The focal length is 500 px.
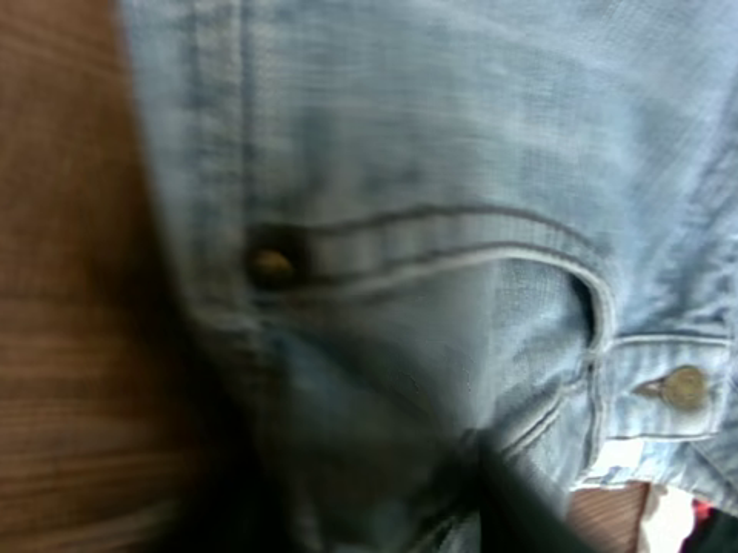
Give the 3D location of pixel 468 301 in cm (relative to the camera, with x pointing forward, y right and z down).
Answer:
(11.6, 2.3, 0.6)

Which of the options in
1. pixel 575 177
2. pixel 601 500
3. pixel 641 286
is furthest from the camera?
pixel 601 500

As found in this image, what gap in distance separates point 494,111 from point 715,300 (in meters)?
0.13

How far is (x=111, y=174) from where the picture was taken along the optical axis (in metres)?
0.07

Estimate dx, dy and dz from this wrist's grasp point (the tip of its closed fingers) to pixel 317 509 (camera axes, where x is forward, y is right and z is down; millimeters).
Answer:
(-1, -11, 10)

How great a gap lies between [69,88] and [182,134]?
0.01 m

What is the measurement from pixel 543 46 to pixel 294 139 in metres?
0.06

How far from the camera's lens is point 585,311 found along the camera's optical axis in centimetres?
14.6

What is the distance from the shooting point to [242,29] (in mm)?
74

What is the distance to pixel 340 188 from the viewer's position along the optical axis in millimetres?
93

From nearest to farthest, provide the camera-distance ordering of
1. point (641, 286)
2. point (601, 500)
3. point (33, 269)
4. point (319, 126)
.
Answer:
point (33, 269), point (319, 126), point (641, 286), point (601, 500)

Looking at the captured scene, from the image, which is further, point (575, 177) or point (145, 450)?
point (575, 177)

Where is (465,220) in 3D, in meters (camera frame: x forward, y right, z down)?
(0.111, 0.022, -0.013)

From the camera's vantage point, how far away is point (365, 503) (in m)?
0.10

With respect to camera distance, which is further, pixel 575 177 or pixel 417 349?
pixel 575 177

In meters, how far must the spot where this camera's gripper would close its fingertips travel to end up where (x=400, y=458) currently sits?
0.008

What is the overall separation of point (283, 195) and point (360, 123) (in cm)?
2.0

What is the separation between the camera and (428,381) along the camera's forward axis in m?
0.11

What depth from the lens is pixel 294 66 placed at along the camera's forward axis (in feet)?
0.27

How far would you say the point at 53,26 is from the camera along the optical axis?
0.06 meters

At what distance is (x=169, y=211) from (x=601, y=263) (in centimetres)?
12.1

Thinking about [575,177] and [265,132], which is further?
[575,177]

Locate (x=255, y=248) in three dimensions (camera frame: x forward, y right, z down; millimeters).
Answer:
(86, -19, -5)

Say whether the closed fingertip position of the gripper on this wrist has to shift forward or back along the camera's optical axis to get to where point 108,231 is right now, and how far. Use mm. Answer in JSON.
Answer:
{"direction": "back", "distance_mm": 23}

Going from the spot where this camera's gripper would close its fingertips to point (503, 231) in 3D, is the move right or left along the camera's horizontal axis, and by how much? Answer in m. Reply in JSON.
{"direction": "right", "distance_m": 0.031}

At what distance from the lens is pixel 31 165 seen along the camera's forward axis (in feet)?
0.21
